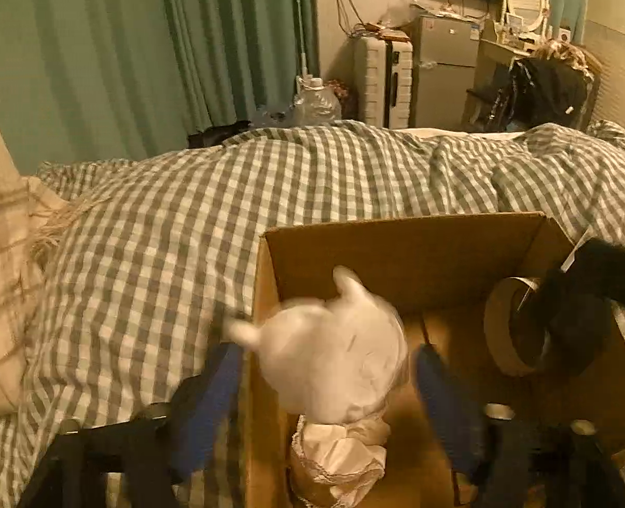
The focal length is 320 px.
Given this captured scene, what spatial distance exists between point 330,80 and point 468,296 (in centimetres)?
209.1

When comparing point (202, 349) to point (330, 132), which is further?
point (330, 132)

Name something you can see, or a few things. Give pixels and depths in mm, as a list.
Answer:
- white animal figurine (337,358): 85 mm
- crumpled cream cloth (337,462): 156 mm
- small fridge (446,68): 1544 mm
- tape roll (509,327): 212 mm
- suitcase (384,83): 1589 mm
- open cardboard box (441,244): 210 mm

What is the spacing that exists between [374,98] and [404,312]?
1712mm

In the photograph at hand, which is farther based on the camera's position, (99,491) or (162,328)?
(162,328)

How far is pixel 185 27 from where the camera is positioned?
1544 millimetres

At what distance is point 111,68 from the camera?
0.945m

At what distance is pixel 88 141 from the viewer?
0.851m

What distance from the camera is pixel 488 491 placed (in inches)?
1.63

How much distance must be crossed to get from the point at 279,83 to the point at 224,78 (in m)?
0.377

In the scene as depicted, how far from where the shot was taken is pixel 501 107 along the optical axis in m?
1.094

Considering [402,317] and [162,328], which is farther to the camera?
[402,317]

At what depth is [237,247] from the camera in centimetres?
27.6

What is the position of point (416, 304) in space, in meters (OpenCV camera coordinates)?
(0.087, 0.043, 0.257)

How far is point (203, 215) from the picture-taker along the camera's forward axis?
27.6 centimetres

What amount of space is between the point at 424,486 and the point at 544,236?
208 millimetres

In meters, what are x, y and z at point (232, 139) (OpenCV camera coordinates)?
(-0.119, -0.169, 0.441)

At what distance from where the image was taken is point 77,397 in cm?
16.1
